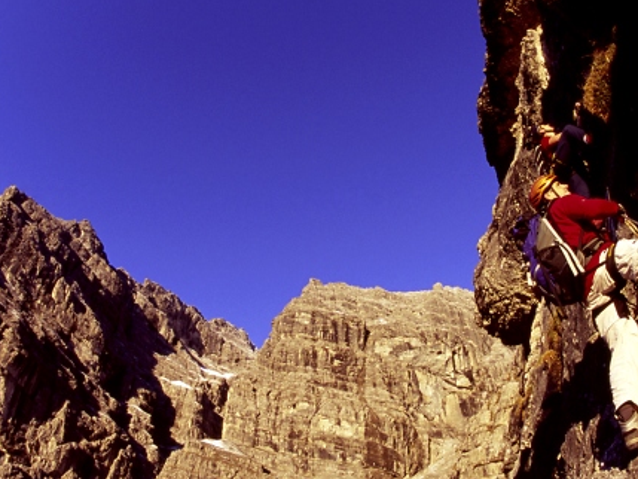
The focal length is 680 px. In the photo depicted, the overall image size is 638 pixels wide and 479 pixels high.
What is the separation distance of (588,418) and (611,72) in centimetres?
479

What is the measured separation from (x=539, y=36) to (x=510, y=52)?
207cm

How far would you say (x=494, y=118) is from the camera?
66.2ft

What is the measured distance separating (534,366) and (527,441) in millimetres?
1595

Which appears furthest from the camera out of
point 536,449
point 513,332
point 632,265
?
point 513,332

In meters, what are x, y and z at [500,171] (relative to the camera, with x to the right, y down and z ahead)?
(5.77, -2.18, 21.59)

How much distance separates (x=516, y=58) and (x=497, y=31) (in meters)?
0.91

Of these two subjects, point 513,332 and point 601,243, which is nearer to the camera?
point 601,243

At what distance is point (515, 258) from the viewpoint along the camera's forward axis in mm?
16767

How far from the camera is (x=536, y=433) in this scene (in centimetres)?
1227

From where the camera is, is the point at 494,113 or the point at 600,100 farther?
the point at 494,113

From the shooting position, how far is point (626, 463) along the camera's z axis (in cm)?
763

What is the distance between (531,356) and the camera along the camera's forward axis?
15.5 metres

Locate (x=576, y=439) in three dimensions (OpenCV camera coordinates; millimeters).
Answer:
(3437, 2655, 9319)

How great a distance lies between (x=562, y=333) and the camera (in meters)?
11.7

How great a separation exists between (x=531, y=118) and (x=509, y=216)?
246cm

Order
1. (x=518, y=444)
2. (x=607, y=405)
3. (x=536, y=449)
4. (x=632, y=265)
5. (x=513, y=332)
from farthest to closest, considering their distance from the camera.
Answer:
(x=513, y=332) > (x=518, y=444) > (x=536, y=449) > (x=607, y=405) > (x=632, y=265)

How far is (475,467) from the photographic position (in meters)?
37.7

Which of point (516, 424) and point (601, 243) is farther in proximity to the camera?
point (516, 424)

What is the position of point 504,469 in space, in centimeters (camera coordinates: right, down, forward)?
(494, 608, 1862)

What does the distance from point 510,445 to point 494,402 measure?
930 inches

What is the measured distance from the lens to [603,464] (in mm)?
8118

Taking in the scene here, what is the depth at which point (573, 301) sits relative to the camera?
8.11 meters
